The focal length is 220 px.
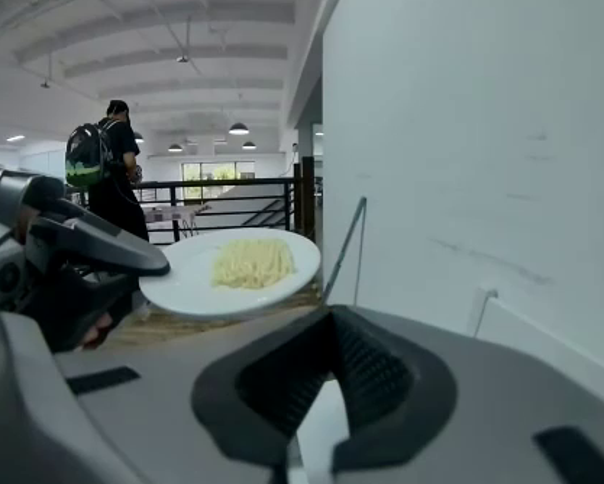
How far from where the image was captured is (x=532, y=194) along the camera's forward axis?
0.675ft

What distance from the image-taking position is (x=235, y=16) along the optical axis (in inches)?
80.23

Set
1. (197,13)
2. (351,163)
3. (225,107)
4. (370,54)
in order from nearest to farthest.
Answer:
(370,54) < (351,163) < (197,13) < (225,107)

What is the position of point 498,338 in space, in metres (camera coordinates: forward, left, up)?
(0.264, -0.301, -0.172)

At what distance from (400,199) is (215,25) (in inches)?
147.20

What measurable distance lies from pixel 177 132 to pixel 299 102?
163.19 inches

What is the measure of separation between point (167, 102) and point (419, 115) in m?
6.294

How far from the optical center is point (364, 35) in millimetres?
596

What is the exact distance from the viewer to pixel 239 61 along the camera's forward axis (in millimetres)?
3390

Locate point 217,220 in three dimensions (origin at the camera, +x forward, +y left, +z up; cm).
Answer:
(257.2, 99.7, 22.6)

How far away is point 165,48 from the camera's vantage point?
276.5 centimetres

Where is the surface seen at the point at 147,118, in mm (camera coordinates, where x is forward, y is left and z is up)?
(4730, 4249, 3018)

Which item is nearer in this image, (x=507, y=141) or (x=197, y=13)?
(x=507, y=141)

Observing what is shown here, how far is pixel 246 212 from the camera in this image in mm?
2560

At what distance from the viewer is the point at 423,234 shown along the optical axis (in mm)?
479

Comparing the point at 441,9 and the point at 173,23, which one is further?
the point at 173,23

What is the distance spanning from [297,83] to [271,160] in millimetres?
3294

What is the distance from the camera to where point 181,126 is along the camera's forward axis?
4.953 m

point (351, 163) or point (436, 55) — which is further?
point (351, 163)

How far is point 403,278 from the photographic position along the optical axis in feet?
1.930

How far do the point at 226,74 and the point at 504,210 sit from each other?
17.692 feet

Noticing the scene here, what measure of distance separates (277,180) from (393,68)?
6.749 feet

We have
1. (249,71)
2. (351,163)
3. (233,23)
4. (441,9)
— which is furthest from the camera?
(249,71)
